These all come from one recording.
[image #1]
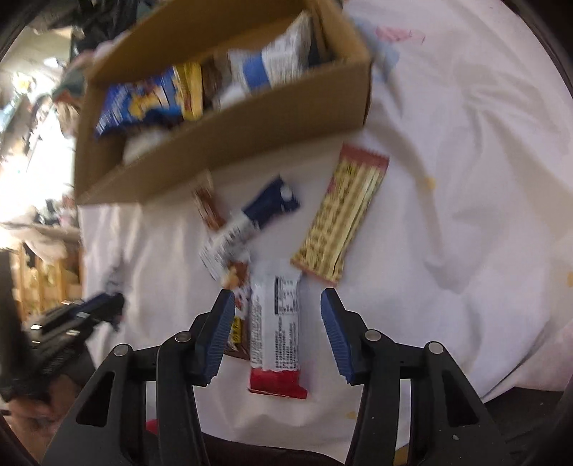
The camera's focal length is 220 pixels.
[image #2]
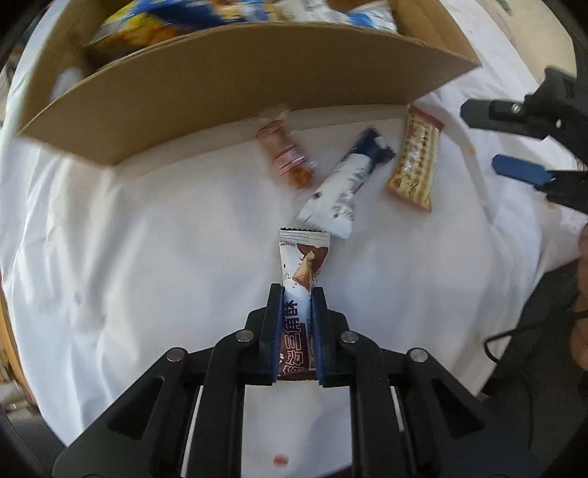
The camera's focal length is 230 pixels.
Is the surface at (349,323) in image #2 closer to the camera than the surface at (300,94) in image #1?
No
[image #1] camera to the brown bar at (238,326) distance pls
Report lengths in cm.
Roughly 15.4 cm
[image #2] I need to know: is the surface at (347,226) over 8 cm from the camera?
Yes
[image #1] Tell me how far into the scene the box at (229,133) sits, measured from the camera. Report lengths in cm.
Roughly 12.3 cm
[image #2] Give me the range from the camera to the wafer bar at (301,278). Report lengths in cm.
Roughly 11.1 cm
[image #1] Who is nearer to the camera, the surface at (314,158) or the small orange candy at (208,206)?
The surface at (314,158)
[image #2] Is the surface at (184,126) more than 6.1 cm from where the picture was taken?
Yes
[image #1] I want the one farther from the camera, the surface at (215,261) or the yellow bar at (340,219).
The surface at (215,261)
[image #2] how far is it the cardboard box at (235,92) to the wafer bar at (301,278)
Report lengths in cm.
Roughly 10.6 cm
